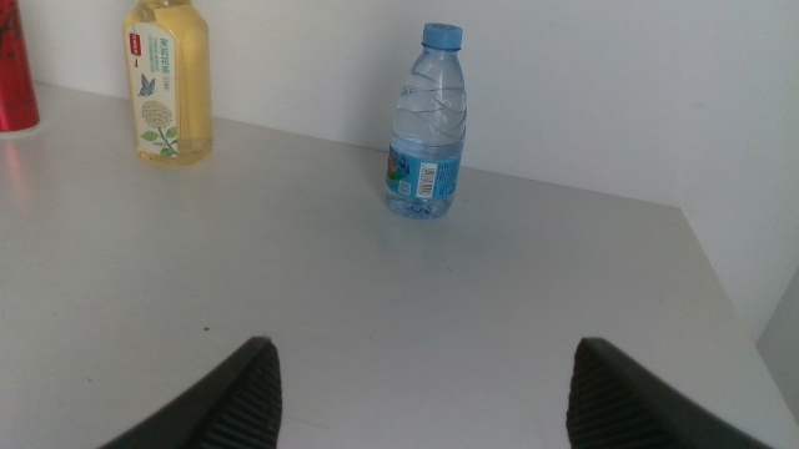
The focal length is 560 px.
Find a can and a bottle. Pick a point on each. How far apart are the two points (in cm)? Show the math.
Can: at (18, 95), depth ≈ 56.3 cm
Bottle: at (428, 135), depth ≈ 48.2 cm
Difference across the image ≈ 40.7 cm
Depth difference = 56.3 - 48.2 = 8.1 cm
Total distance = √(difference across the image² + depth difference²) = √(40.7² + 8.1²) = 41.5 cm
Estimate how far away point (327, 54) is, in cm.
61.3
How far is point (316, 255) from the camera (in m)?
0.450
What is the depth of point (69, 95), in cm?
69.7
